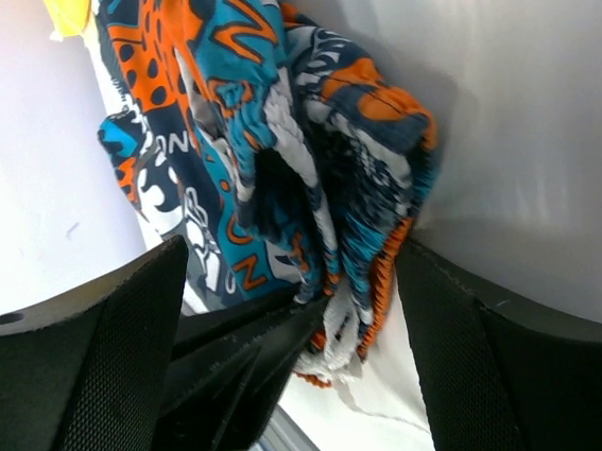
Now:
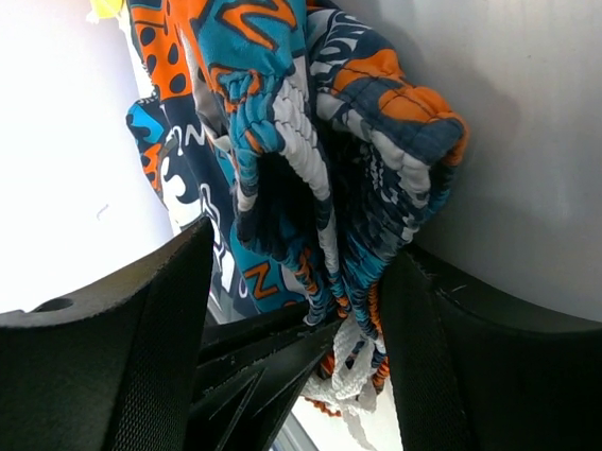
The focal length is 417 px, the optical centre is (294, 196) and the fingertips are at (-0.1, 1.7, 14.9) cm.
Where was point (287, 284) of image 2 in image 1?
[275, 273]
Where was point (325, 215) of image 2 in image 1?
[317, 199]
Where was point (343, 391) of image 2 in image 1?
[335, 361]
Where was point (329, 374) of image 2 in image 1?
[319, 348]
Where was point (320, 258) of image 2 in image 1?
[313, 240]
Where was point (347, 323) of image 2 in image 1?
[334, 300]
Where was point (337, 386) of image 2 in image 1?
[329, 358]
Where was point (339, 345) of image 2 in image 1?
[329, 320]
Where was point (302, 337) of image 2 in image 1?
[293, 315]
